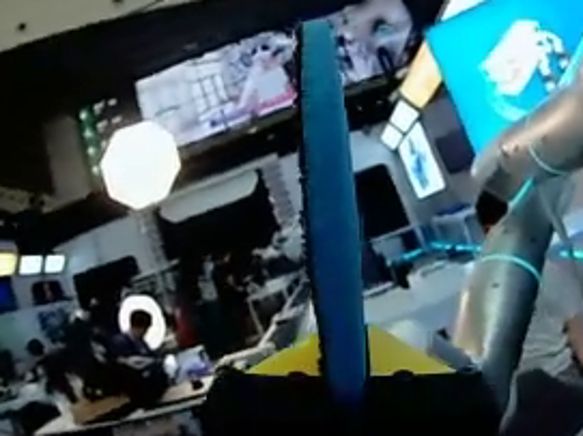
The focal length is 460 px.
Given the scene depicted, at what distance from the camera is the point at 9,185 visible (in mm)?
6057

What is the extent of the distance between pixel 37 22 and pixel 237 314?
4.408 m

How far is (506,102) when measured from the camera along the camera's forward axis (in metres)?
1.449

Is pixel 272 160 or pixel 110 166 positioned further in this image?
pixel 272 160

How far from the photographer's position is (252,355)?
2534mm

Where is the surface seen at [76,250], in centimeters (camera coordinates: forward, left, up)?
(633.7, 325.0, -57.0)

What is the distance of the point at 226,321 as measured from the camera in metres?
5.096

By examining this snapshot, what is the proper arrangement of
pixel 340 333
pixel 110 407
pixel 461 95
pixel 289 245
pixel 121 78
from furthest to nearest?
pixel 121 78 → pixel 289 245 → pixel 110 407 → pixel 461 95 → pixel 340 333

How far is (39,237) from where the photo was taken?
6317 mm

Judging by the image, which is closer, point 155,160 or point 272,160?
point 155,160

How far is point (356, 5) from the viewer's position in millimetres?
5989

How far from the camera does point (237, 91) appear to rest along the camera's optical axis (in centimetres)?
611.2

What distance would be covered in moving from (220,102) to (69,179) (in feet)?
8.308

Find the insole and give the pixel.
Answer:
(330, 194)

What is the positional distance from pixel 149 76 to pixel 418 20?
3.978 metres

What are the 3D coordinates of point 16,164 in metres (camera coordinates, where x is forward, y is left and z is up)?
(6.000, 4.226, 0.644)

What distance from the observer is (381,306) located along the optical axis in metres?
2.101

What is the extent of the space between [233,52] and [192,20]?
76.5cm
